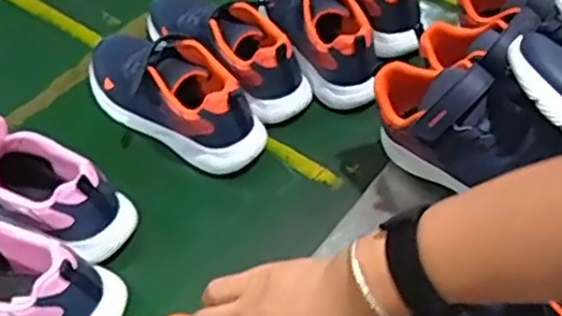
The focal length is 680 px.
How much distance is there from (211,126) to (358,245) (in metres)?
0.340

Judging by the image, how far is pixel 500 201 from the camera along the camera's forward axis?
0.350 meters

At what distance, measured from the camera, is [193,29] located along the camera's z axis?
0.814 metres

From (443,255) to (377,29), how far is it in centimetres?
52.7

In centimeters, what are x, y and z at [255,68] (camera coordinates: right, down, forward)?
(-2.6, -9.8, 76.5)

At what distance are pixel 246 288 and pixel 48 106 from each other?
49.5cm

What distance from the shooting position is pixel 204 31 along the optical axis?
803 millimetres

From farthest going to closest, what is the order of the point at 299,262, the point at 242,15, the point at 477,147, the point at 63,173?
the point at 242,15
the point at 63,173
the point at 477,147
the point at 299,262

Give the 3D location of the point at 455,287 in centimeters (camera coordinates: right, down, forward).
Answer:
(9.8, 7.3, 37.3)

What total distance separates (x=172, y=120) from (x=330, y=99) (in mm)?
183

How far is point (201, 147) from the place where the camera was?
2.469 ft

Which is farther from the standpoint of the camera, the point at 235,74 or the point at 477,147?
the point at 235,74

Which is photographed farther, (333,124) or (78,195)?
(333,124)

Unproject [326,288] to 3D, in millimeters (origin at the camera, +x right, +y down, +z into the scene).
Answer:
(28, 80, 416)

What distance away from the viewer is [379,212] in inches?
26.99

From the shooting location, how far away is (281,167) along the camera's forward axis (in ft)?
2.549

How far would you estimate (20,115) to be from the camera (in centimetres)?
87.1

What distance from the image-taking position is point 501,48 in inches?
24.72

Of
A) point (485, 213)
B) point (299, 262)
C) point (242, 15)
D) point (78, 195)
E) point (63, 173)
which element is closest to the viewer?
point (485, 213)

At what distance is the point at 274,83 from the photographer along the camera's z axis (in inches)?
30.36

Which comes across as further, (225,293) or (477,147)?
(477,147)

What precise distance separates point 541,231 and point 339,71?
46.5cm

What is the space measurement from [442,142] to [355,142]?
0.621 feet
